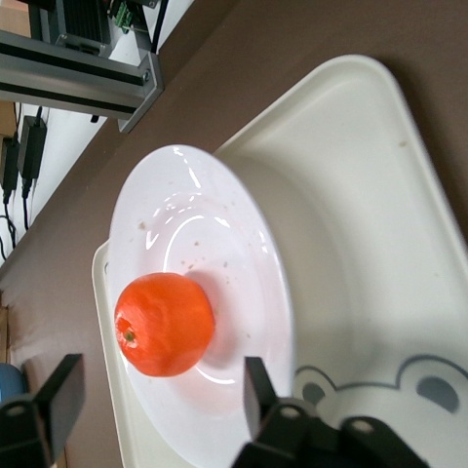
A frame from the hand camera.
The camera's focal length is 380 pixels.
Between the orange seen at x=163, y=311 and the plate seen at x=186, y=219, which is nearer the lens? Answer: The orange
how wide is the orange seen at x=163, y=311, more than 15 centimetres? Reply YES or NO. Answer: NO
